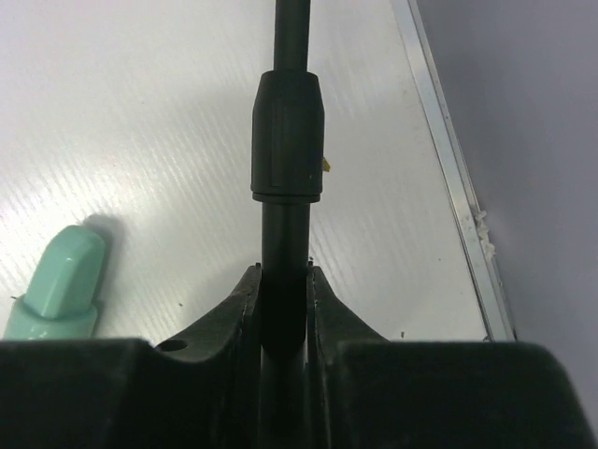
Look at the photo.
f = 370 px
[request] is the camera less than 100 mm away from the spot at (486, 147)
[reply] No.
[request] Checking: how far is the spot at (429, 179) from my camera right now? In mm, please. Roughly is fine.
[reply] Roughly 191 mm from the viewpoint.
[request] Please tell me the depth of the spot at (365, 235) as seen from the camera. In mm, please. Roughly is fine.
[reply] Somewhere near 192 mm.
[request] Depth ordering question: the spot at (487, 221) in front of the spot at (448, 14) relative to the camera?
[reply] No.
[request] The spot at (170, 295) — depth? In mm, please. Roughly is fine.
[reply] The spot at (170, 295) sits about 184 mm away.
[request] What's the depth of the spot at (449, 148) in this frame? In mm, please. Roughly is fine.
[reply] It's about 192 mm away.
